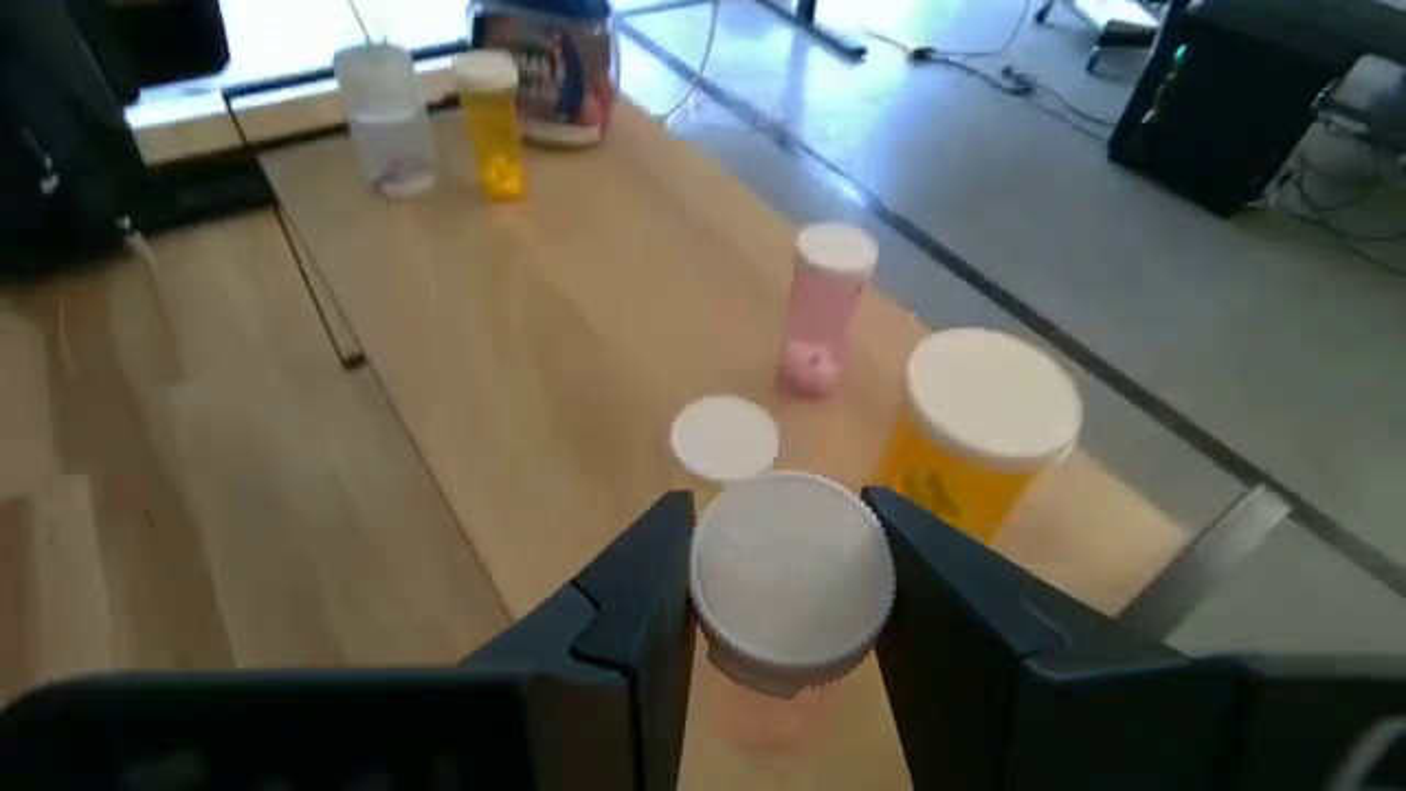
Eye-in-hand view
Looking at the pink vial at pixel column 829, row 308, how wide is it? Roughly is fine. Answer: approx. 22 millimeters
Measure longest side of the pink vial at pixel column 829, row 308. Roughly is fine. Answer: approx. 64 millimeters
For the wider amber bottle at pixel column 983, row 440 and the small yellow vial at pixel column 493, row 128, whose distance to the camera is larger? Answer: the small yellow vial
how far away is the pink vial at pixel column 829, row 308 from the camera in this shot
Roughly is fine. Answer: approx. 234 millimeters
